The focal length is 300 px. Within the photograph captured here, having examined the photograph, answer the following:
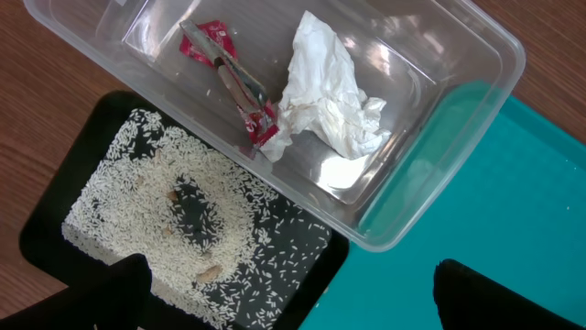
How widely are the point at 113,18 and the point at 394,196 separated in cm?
32.3

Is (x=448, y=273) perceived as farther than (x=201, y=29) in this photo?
No

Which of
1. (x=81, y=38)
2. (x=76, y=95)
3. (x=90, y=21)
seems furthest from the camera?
(x=76, y=95)

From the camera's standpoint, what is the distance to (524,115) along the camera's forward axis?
304 mm

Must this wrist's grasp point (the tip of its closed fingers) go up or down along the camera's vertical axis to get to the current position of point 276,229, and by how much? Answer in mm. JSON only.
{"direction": "down", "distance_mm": 34}

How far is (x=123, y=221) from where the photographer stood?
1.022ft

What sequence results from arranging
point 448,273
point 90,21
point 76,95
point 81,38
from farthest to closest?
point 76,95 > point 90,21 > point 81,38 > point 448,273

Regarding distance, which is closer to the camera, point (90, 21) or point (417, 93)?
point (90, 21)

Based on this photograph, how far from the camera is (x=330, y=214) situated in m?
0.220

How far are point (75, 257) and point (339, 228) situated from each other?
0.283 metres

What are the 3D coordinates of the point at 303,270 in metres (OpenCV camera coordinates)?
(0.010, 0.113, 0.322)

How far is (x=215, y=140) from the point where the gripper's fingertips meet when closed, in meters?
0.135

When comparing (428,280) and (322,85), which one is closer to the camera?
(322,85)

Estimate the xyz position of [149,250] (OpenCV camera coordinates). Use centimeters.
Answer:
(-15.4, 9.0, 31.5)

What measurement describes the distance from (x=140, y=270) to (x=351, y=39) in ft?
0.930

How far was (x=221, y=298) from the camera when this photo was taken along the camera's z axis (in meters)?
0.321

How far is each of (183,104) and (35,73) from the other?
0.163 m

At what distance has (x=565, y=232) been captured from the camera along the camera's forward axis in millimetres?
325

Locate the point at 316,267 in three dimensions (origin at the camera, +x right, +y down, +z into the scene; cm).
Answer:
(2.4, 10.9, 32.1)

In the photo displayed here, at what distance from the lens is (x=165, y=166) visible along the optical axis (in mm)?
308

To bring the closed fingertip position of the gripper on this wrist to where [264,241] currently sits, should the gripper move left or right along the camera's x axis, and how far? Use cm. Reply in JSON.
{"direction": "left", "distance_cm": 3.1}

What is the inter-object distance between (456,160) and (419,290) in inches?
7.18

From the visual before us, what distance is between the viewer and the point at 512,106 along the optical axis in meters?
0.303

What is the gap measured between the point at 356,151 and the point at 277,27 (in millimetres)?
147

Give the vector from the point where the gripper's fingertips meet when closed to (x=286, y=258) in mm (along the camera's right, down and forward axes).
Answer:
(-8, 66, 224)

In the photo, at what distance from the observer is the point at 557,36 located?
0.312 metres

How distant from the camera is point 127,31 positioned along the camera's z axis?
0.956ft
